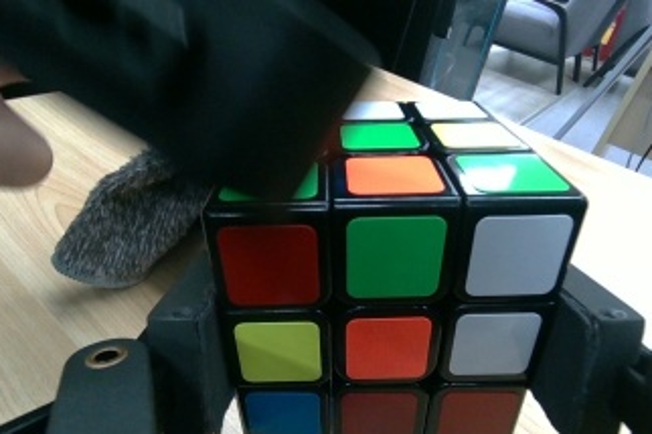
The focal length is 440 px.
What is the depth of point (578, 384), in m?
0.072
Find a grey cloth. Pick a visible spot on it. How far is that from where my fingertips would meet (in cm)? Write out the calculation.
Where the fingertips would meet: pixel (371, 268), depth: about 11.2 cm
Grey cloth: pixel (126, 222), depth: about 21.9 cm
Forward = object depth - fingertip depth = 21.9 - 11.2 = 10.7 cm
Right of the fingertips: about -11.4 cm
Down from the fingertips: about -1.7 cm
Straight-line distance = sqrt(forward^2 + right^2 + down^2) = sqrt(10.7^2 + (-11.4)^2 + (-1.7)^2) = 15.7 cm
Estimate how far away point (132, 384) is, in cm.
6.0
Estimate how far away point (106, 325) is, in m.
0.222
